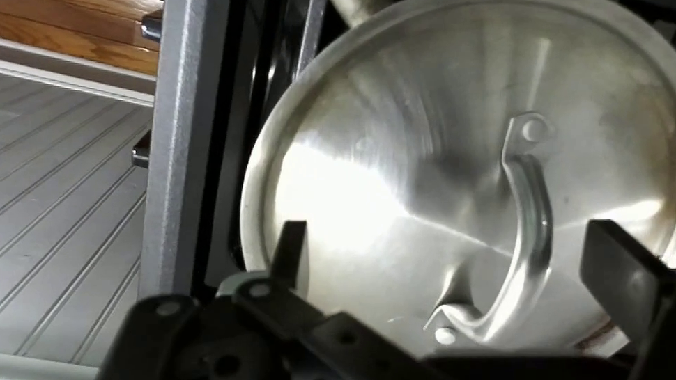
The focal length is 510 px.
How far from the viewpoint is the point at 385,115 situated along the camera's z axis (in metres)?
0.183

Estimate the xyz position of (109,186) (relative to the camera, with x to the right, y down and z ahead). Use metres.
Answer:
(-0.329, -0.005, 0.745)

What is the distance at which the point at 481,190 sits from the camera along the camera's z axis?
19.0 centimetres

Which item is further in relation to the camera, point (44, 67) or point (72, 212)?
point (44, 67)

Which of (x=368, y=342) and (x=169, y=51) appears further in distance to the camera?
(x=169, y=51)

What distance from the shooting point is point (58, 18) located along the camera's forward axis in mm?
1198

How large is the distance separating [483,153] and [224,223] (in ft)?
0.706

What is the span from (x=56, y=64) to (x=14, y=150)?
1.440 ft

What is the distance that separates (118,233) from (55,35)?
0.805m

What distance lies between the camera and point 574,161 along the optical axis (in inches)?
7.30

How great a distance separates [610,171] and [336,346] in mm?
146

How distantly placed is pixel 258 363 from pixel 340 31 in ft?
0.661

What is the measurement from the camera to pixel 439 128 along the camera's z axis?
183 mm

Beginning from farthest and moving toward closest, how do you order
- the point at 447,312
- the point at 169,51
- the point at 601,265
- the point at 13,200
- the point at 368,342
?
the point at 13,200 → the point at 169,51 → the point at 447,312 → the point at 601,265 → the point at 368,342

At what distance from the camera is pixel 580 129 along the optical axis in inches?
7.14

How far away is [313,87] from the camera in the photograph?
0.177 m

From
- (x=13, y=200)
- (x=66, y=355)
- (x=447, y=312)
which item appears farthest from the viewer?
(x=13, y=200)

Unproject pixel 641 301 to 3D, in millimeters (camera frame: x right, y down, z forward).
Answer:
(77, 28, 128)

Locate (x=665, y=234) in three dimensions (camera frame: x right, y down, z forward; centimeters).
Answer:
(13.2, 1.8, 20.4)

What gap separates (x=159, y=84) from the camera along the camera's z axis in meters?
0.287

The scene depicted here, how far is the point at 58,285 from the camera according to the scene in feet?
1.770

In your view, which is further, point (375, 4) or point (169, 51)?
point (169, 51)

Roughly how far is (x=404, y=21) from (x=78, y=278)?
511mm
